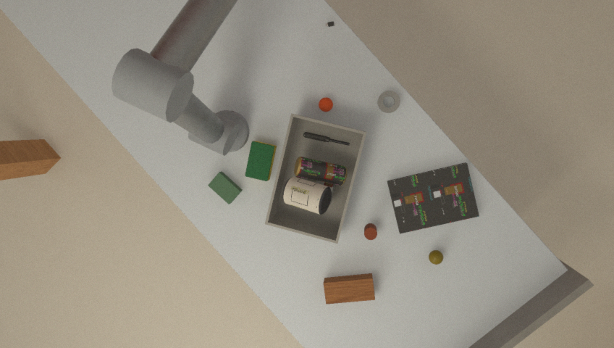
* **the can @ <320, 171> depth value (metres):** 1.30
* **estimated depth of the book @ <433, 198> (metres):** 1.37
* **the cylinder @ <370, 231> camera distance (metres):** 1.35
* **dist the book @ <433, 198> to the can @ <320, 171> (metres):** 0.33
